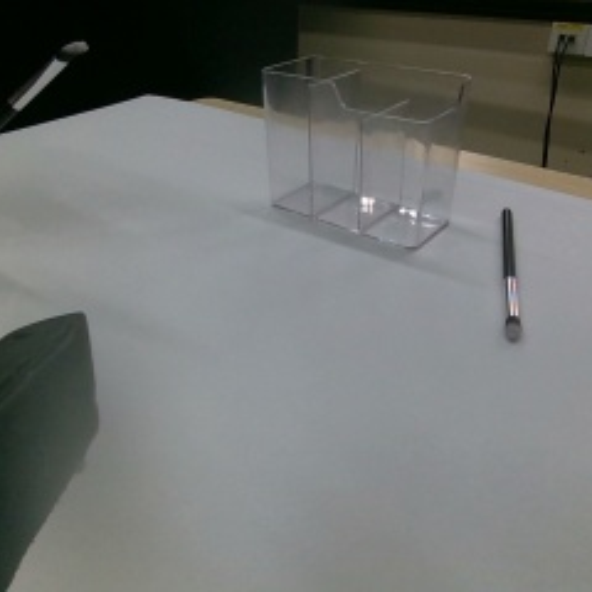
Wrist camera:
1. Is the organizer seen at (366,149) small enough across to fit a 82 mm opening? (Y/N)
N
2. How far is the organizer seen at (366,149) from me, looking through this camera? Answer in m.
I'd estimate 0.33 m.
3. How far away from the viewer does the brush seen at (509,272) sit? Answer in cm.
Approximately 32 cm.
